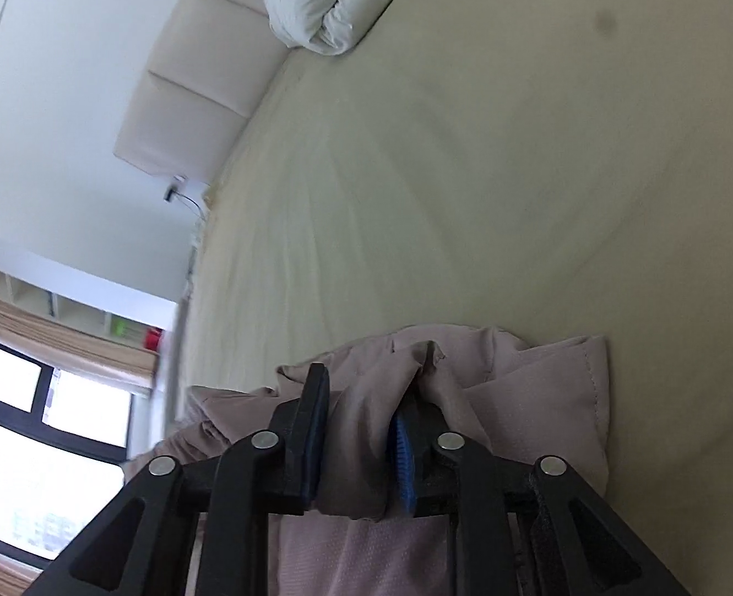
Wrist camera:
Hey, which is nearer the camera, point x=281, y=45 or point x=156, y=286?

point x=281, y=45

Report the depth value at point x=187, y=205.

1.64 metres

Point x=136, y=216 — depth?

1.62 metres

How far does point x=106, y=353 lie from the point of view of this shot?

1.79 metres

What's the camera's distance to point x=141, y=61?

0.98 metres

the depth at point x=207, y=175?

1.41 metres

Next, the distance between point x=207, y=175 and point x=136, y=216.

0.64 metres

